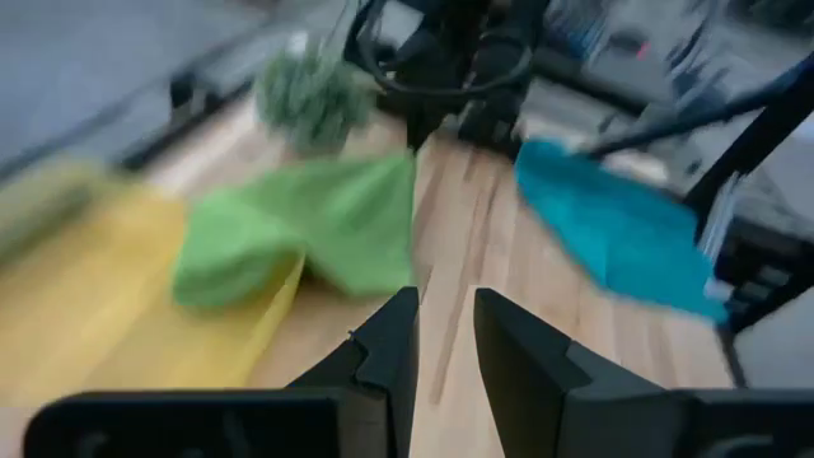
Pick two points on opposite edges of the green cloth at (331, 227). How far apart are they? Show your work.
True size ≈ 22.2 cm
Edges: (184, 239), (411, 222)
Size in pixels = √((411 - 184)² + (239 - 222)²) = 228 px
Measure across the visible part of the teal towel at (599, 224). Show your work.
True size ≈ 28.5 cm
Edges: (519, 186), (708, 276)
Size in pixels = √((708 - 519)² + (276 - 186)²) = 209 px
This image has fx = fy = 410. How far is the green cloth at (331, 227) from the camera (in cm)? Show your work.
Depth = focal length × true size / size in pixels = 410 × 22.2 / 228 = 39.9 cm
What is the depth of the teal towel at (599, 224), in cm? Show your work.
Depth = focal length × true size / size in pixels = 410 × 28.5 / 209 = 55.9 cm
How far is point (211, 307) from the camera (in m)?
0.371
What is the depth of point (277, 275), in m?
0.380
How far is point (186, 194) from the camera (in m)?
0.470
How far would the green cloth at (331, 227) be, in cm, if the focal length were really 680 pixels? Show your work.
Depth = focal length × true size / size in pixels = 680 × 22.2 / 228 = 66.2 cm
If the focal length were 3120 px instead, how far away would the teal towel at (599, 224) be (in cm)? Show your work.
Depth = focal length × true size / size in pixels = 3120 × 28.5 / 209 = 425.5 cm
